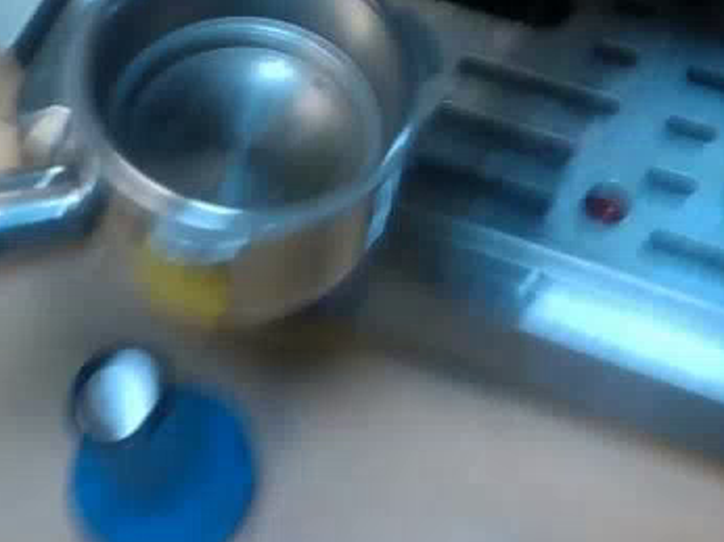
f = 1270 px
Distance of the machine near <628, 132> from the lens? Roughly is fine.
33 centimeters.
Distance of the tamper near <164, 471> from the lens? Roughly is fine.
31 centimeters.
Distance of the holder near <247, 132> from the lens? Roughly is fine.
23 centimeters.
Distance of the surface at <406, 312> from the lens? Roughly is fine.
33 centimeters.
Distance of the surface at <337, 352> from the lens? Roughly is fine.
37 centimeters.
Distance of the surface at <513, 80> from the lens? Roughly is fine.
34 centimeters.
